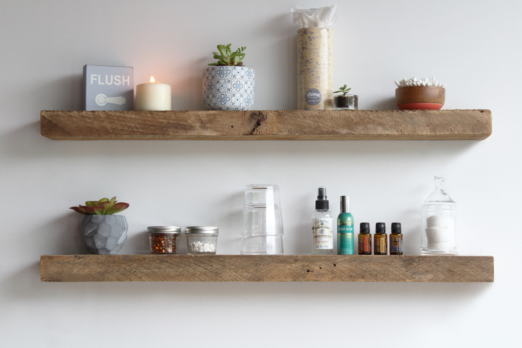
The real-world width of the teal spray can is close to 0.1 ft.
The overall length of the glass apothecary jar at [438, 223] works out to 0.6 ft.
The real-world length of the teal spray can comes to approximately 0.4 ft.
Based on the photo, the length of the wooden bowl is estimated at 0.4 ft.
